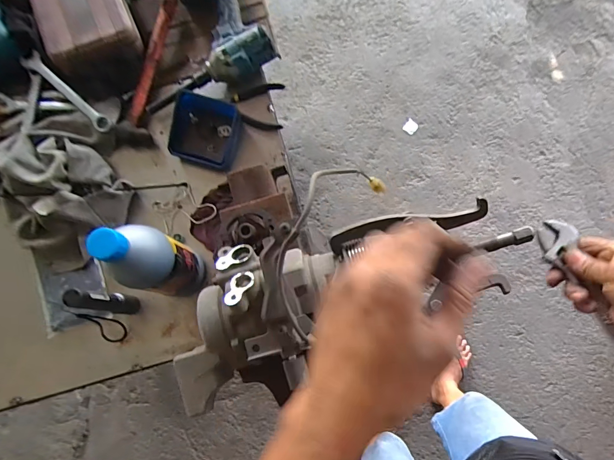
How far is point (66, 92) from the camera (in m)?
0.635
